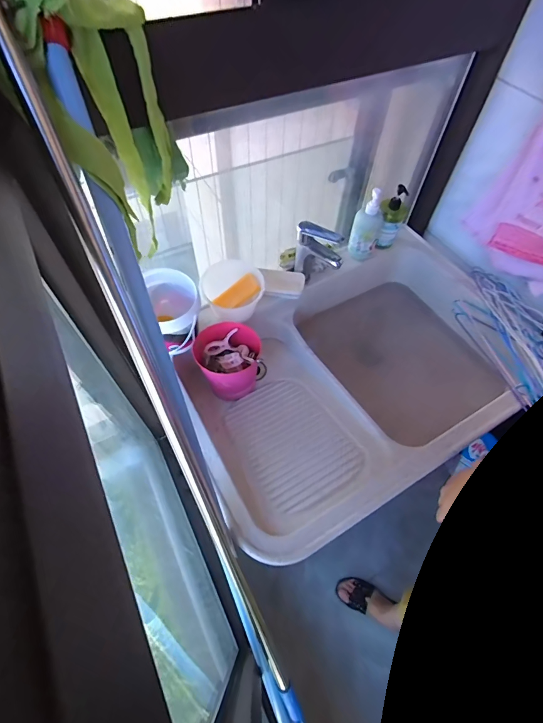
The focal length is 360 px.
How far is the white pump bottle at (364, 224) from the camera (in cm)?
94.2
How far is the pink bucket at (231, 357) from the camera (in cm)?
87.3
